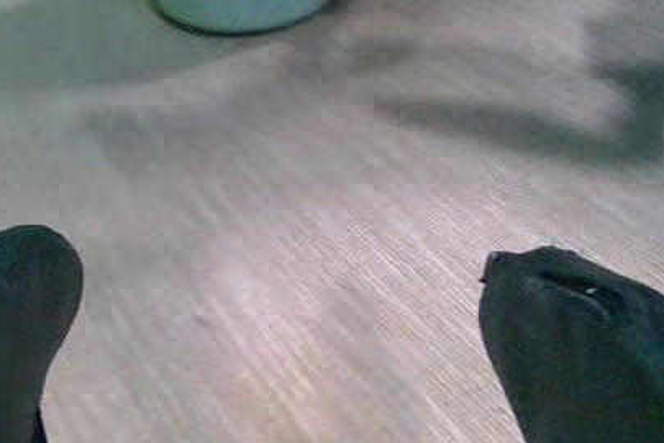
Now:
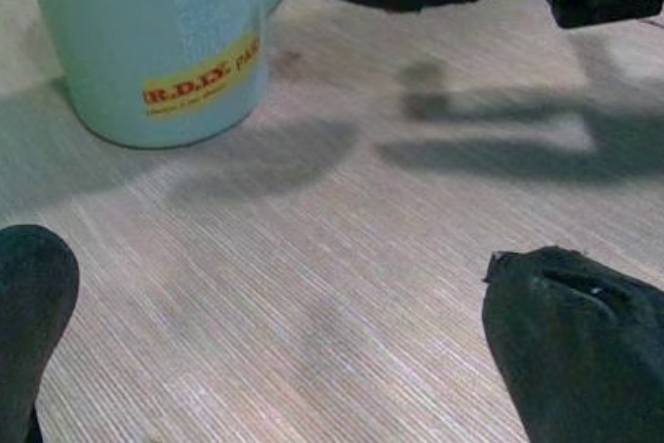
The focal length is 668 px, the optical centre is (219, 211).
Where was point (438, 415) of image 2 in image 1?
hidden
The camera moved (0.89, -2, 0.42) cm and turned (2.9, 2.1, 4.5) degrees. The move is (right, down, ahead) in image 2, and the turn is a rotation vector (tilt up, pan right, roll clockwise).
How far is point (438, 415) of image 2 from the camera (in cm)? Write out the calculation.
In image 1: hidden, so can't triangulate
Depth ≈ 16.3 cm
